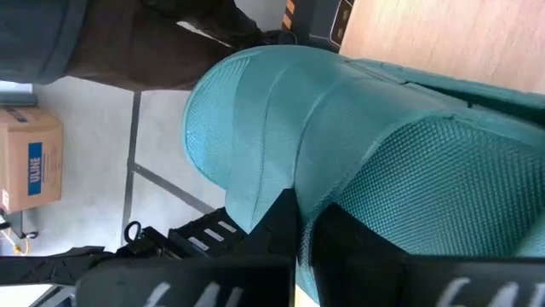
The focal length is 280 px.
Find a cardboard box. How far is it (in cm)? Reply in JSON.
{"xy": [31, 165], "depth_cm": 206.9}
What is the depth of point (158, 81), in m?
0.803
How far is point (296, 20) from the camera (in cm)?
114.9
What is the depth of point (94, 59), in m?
0.649
